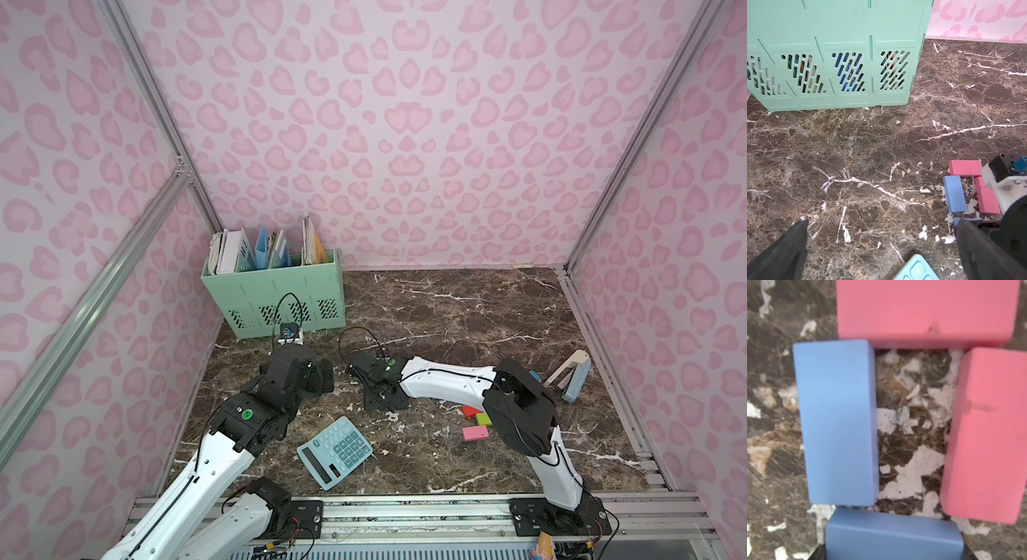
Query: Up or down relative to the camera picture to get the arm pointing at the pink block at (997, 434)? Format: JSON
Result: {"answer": "up"}
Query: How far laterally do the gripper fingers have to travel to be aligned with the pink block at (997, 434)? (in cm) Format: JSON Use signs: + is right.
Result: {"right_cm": 3.9}
